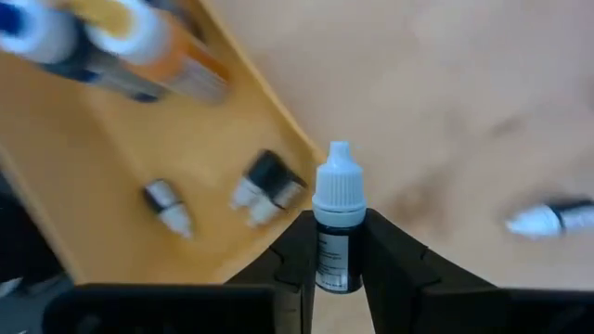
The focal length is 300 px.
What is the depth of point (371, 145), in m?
0.214
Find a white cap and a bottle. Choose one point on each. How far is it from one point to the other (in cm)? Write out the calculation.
White cap: at (339, 190), depth ≈ 9.0 cm
Bottle: at (552, 220), depth ≈ 18.7 cm
Offset in the image plane ≈ 14.9 cm
Depth offset = 18.7 − 9.0 = 9.7 cm
Distance = √(offset in the image plane² + depth offset²) = √(14.9² + 9.7²) = 17.8 cm
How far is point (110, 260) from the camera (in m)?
0.171
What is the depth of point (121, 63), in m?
0.181
